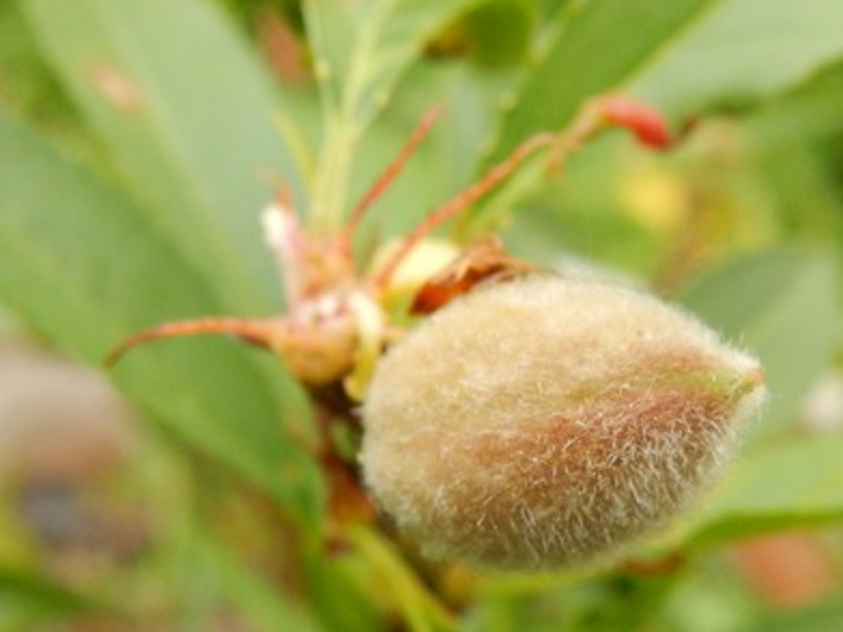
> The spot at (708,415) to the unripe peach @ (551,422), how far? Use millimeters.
9 mm
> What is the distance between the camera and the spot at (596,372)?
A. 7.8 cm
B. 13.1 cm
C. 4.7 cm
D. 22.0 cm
B.
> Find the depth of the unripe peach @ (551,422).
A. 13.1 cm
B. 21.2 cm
A.
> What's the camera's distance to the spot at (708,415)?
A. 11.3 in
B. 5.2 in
B.
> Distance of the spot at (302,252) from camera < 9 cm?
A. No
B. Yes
A.
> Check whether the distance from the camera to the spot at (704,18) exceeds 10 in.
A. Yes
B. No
B.
